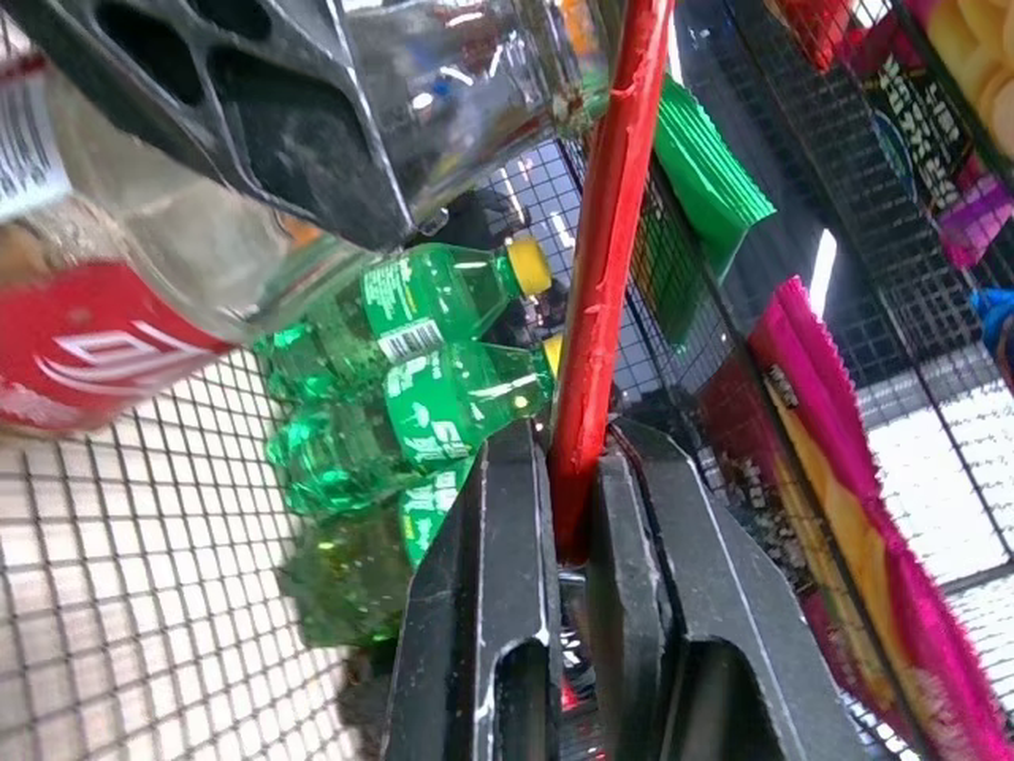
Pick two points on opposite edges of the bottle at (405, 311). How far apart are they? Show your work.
True span ≈ 16.6 cm
Edge pixels: (269, 377), (539, 247)
Span in the image = √((539 − 269)² + (377 − 247)²) = 300 px
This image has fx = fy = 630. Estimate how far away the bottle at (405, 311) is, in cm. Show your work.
Distance from the camera = focal length × true span ÷ span in the image = 630 × 16.6 ÷ 300 = 34.9 cm
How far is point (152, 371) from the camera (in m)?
0.13
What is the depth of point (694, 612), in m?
0.06
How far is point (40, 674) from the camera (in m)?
0.16
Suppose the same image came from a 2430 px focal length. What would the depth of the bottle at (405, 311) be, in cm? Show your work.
Distance from the camera = focal length × true span ÷ span in the image = 2430 × 16.6 ÷ 300 = 134.5 cm
